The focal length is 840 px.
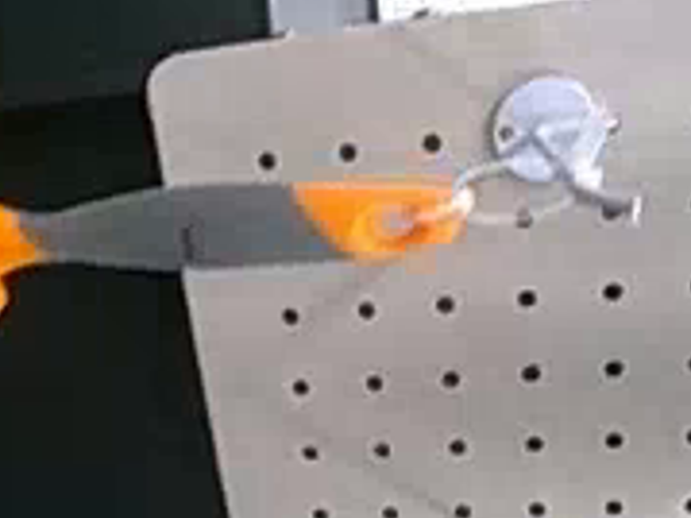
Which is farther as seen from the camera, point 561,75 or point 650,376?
point 650,376

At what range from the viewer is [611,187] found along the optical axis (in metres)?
0.285

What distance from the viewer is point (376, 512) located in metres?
0.329

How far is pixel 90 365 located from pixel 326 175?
13.3cm

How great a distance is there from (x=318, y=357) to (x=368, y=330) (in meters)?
0.022

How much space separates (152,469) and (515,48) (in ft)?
0.731

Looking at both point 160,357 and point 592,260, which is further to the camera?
point 160,357

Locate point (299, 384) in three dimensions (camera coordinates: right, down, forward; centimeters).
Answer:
(-1.8, 4.9, 31.8)

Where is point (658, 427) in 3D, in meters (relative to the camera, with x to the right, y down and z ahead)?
(0.113, 0.061, 0.305)

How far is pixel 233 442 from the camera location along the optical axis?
0.328 metres

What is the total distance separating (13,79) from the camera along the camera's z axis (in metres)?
0.321

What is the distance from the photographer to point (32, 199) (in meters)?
0.330

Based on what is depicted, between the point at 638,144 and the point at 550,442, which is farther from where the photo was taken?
the point at 550,442

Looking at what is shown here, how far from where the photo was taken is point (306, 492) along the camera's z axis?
1.083 feet

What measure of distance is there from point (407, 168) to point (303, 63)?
49 mm

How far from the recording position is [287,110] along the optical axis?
0.292m

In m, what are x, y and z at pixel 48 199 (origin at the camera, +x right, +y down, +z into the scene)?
(-0.118, -0.023, 0.330)

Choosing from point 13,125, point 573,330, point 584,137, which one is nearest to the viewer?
point 584,137

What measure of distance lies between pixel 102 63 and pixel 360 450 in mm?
176

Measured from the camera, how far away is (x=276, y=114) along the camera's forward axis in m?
0.293

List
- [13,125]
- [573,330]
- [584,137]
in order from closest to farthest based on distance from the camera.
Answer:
[584,137], [573,330], [13,125]

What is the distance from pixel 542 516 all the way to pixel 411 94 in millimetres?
166

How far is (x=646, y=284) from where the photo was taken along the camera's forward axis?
0.292 meters
